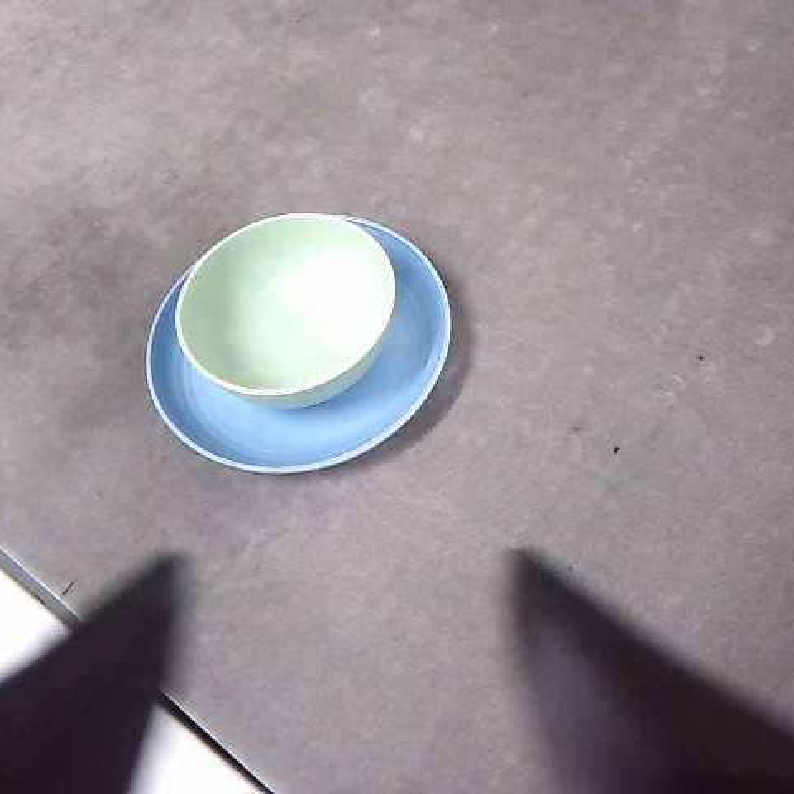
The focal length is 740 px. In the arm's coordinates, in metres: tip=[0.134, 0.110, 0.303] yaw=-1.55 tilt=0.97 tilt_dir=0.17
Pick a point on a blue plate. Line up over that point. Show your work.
Blue plate: at (232, 430)
Going straight down, the gripper lands at: (465, 784)
Offset right in the image ≈ -0.127 m
Offset up in the image ≈ 0.199 m
Image right, in the arm's axes = (cos(yaw), sin(yaw)) = (cos(-1.55), sin(-1.55)) = (0.021, -1.000)
Image up, in the arm's axes = (-sin(yaw), cos(yaw)) = (1.000, 0.021)
Move = offset right * image right + offset up * image up = -0.127 * (0.021, -1.000) + 0.199 * (1.000, 0.021) = (0.196, 0.131) m
Target = tip + move = (0.134, 0.110) + (0.196, 0.131) = (0.330, 0.241) m
Distance to move = sqrt(0.196^2 + 0.131^2) = 0.236 m
Lined up already (within 0.02 m)? 0.236 >= 0.02, so no
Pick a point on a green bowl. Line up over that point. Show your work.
Green bowl: at (283, 315)
Going straight down, the gripper lands at: (465, 784)
Offset right in the image ≈ -0.094 m
Offset up in the image ≈ 0.279 m
Image right, in the arm's axes = (cos(yaw), sin(yaw)) = (cos(-1.55), sin(-1.55)) = (0.021, -1.000)
Image up, in the arm's axes = (-sin(yaw), cos(yaw)) = (1.000, 0.021)
Move = offset right * image right + offset up * image up = -0.094 * (0.021, -1.000) + 0.279 * (1.000, 0.021) = (0.277, 0.100) m
Target = tip + move = (0.134, 0.110) + (0.277, 0.100) = (0.411, 0.210) m
Distance to move = sqrt(0.277^2 + 0.100^2) = 0.294 m
Lined up already (within 0.02 m)? 0.294 >= 0.02, so no
